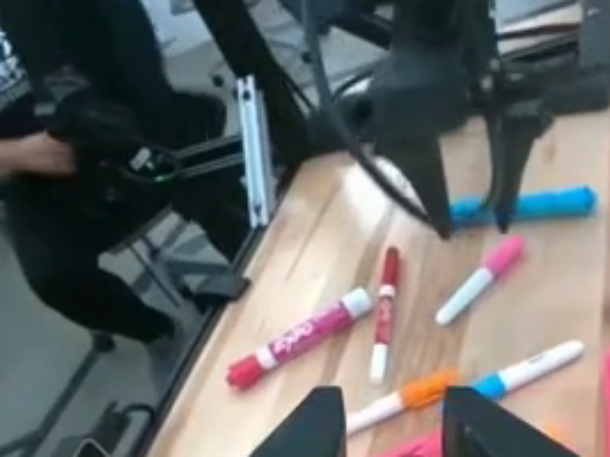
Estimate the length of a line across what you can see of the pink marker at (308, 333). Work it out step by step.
True size: about 12.0 cm
Edge pixels: (228, 383), (369, 296)
Size in pixels = sqrt((369 - 228)^2 + (383 - 296)^2) = 166 px
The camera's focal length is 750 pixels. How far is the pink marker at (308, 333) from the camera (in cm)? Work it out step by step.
Depth = focal length * true size / size in pixels = 750 * 12.0 / 166 = 54.2 cm
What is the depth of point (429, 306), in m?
0.521
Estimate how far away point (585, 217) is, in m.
0.517
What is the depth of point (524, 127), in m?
0.412
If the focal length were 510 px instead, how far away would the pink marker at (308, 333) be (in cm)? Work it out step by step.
Depth = focal length * true size / size in pixels = 510 * 12.0 / 166 = 36.9 cm
